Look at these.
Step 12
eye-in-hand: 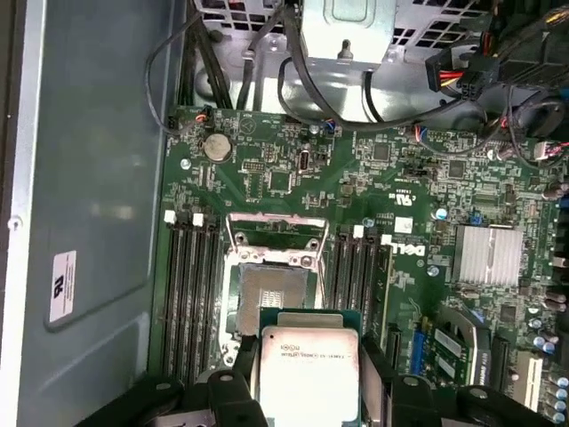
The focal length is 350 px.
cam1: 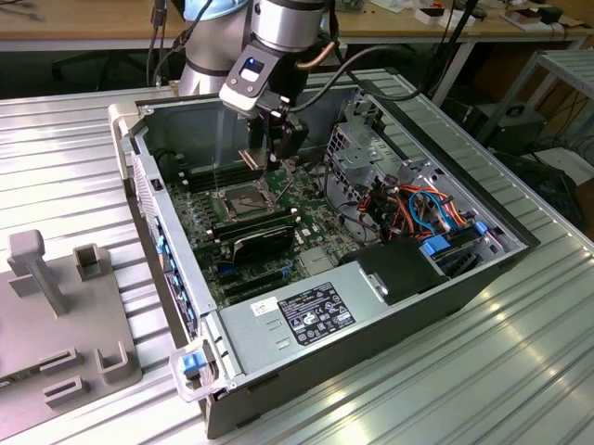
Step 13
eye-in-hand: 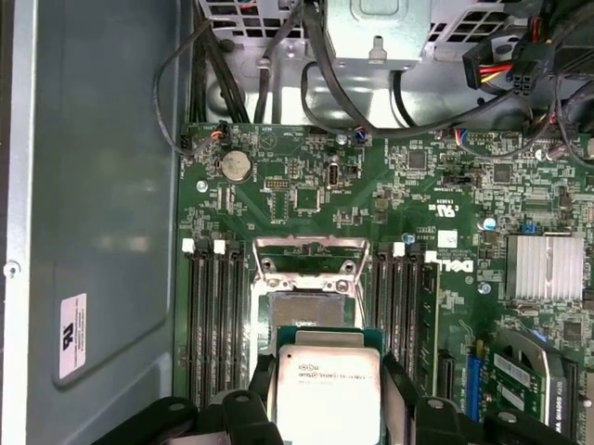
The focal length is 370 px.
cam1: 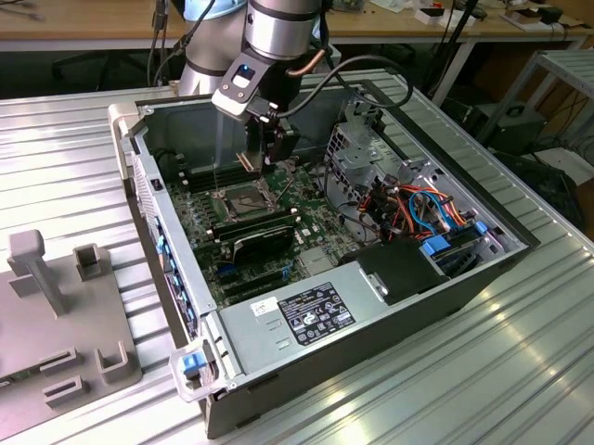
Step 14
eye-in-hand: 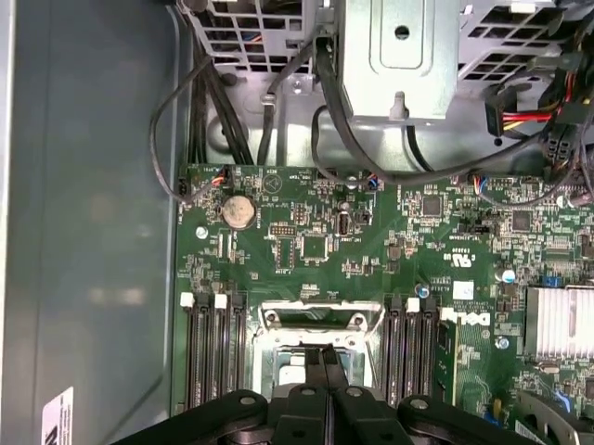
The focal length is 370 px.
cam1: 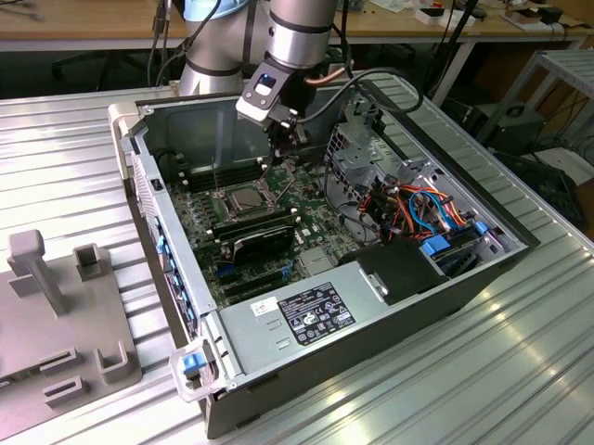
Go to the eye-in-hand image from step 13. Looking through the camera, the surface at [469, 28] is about twenty-three centimetres away.
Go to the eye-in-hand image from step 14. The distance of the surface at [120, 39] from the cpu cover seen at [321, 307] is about eighteen centimetres.
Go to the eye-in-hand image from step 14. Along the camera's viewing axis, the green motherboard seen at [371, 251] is twenty-three centimetres out.
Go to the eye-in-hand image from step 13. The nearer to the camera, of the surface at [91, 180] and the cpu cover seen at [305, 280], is the surface at [91, 180].
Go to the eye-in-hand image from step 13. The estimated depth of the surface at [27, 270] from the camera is ten centimetres.
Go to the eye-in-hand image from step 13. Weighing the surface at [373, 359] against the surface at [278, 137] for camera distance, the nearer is the surface at [373, 359].
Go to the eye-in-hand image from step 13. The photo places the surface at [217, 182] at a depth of twenty-five centimetres.
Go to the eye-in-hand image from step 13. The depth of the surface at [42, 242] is eleven centimetres.
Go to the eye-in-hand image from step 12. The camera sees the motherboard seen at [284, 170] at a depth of twenty-seven centimetres.
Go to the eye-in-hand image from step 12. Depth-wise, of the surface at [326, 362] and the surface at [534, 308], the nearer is the surface at [326, 362].
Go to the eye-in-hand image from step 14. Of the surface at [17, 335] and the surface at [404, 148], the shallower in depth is the surface at [17, 335].
